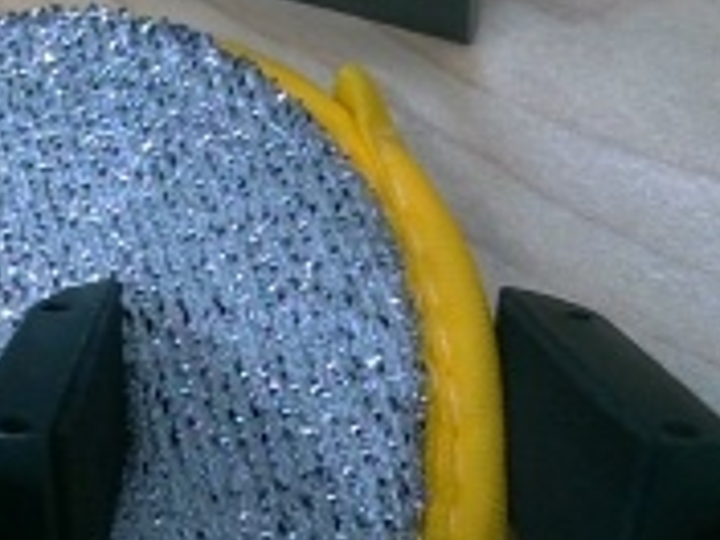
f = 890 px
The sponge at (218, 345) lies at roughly 9.0 cm from the camera.
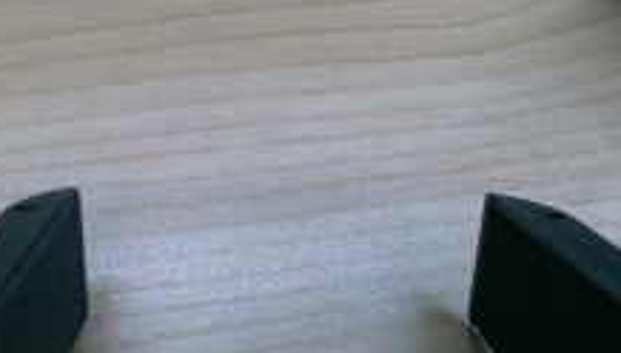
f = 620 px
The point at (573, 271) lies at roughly 7.9 cm from the camera.
